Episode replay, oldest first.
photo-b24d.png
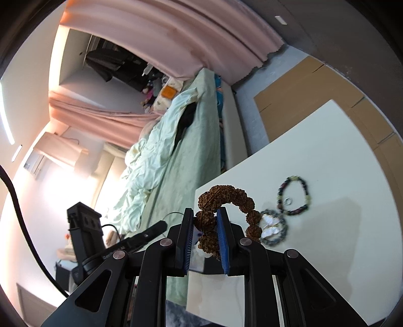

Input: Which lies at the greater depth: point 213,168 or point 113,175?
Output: Point 113,175.
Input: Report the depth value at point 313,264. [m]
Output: 0.140 m.
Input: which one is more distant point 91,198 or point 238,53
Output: Point 91,198.
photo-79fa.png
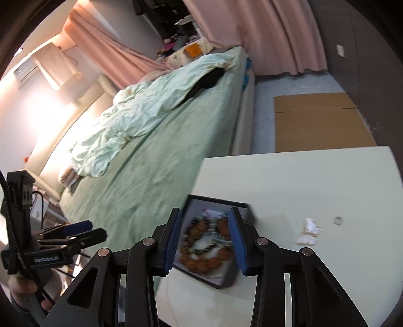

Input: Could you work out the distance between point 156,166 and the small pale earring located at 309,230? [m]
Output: 0.421 m.
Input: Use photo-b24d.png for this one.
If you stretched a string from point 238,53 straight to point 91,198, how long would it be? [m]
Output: 2.533 m.
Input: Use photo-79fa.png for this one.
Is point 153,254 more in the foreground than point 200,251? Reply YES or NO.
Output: YES.
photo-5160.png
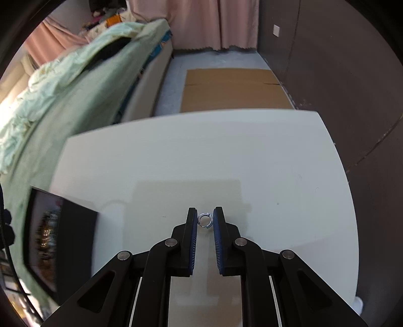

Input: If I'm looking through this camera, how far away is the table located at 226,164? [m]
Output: 0.157 m.
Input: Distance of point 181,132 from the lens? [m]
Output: 0.180 m.
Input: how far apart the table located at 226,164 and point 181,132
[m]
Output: 0.067 m.
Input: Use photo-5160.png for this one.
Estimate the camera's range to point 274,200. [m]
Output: 0.136 m.
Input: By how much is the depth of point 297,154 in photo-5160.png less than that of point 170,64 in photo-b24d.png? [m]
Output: 1.009 m.
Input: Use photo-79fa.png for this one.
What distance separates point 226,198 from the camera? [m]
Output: 0.276 m.
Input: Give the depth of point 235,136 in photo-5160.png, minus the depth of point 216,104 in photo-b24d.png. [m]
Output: -0.754 m.
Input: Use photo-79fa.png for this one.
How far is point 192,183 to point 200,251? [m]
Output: 0.172 m.
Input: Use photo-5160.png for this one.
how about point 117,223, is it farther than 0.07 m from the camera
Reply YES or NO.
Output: YES.
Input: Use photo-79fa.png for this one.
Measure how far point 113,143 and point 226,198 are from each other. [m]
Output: 0.779 m.
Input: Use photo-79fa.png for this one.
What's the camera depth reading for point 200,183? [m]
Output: 0.329 m.
